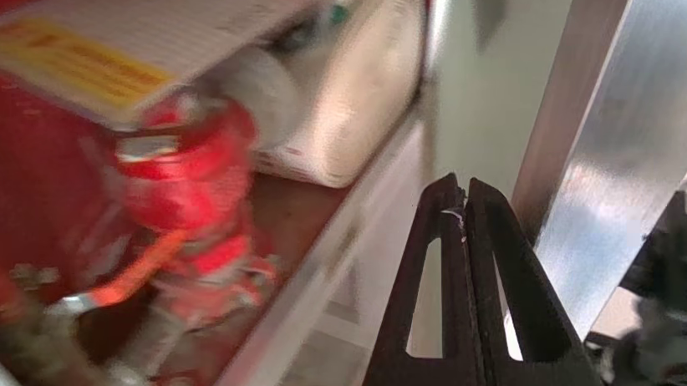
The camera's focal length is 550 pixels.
1. Can you tell how far pixel (284, 88) is from the camera in cm?
50.0
2. How far is the red valve at (188, 180) from pixel (489, 27) in cm?
48.8
3. For this image, determine the depth of the red valve at (188, 180). Report lengths in cm.
41.9
4. depth of pixel (234, 365)
Report lengths in cm.
50.1
5. Quick one: depth of pixel (293, 373) in cm?
61.1
6. Of pixel (267, 119) and pixel (489, 27), is the latter farther from the camera? (Y/N)
Y
7. For this image, determine the depth of pixel (33, 78). Report lengths in cm.
33.9
